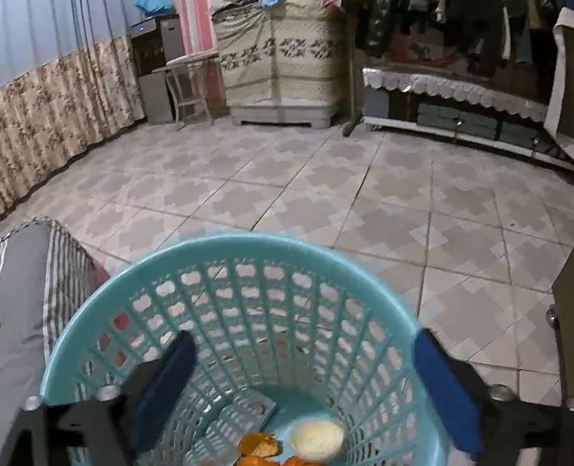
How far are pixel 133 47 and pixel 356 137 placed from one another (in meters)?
2.217

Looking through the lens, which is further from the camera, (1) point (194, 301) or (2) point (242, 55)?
(2) point (242, 55)

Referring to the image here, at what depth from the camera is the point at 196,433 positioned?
0.291 metres

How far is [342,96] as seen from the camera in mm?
1849

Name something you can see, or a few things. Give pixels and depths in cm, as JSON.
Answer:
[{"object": "basket", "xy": [72, 346], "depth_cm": 16.2}, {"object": "flat wrapper", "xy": [229, 439], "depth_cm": 29.6}]

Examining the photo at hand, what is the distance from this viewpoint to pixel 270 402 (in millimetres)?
330

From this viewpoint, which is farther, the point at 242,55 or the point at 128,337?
the point at 242,55

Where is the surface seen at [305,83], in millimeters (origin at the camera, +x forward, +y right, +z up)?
(1680, 102, 914)

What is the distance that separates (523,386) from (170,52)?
3.030 metres

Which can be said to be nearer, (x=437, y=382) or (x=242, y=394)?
(x=437, y=382)

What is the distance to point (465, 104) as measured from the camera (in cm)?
141.7

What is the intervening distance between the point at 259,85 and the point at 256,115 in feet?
0.739

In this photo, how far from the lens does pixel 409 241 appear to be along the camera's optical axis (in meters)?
0.949

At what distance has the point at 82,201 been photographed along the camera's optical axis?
4.844 feet

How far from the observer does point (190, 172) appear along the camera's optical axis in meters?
1.534

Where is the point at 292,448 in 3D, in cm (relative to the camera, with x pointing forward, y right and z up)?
(28.4, 0.3, -24.9)

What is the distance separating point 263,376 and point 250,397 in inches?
1.79

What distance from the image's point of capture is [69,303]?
271 millimetres
